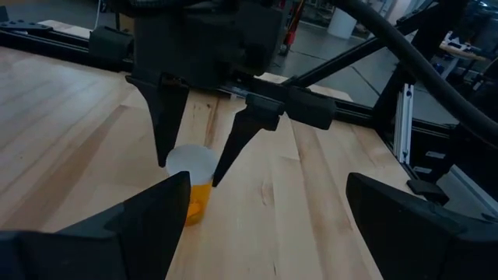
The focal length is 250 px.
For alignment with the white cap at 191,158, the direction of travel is left.
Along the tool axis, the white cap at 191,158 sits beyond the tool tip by 10.4 cm.
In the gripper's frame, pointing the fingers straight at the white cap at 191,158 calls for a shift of 6.2 cm to the left and 3.2 cm down.
